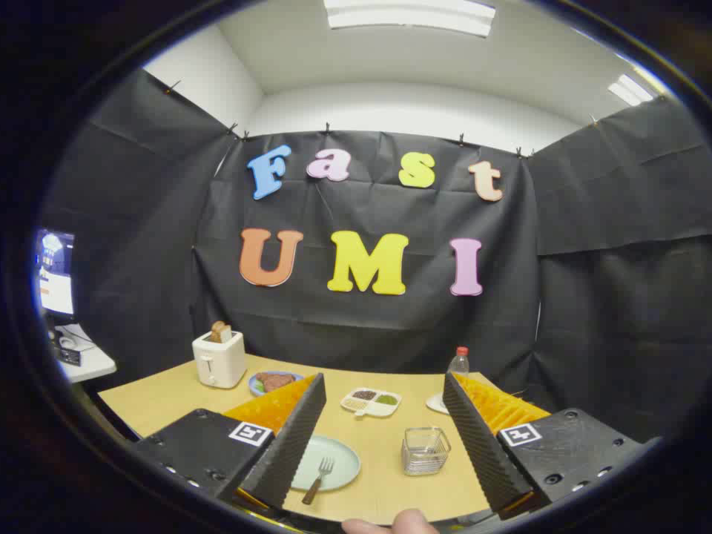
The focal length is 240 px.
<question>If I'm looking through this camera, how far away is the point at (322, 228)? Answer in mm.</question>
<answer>I'd estimate 1136 mm.</answer>
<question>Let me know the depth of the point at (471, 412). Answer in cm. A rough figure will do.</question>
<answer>Close to 7 cm.</answer>
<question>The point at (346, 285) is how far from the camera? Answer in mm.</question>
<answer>About 1075 mm from the camera.</answer>
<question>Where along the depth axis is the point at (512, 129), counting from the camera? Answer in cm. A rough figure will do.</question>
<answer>I'd estimate 126 cm.</answer>
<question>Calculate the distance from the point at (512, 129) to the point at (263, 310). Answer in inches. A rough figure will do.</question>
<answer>Straight line: 87 in.</answer>
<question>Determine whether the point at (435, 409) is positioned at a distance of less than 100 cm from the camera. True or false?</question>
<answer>true</answer>
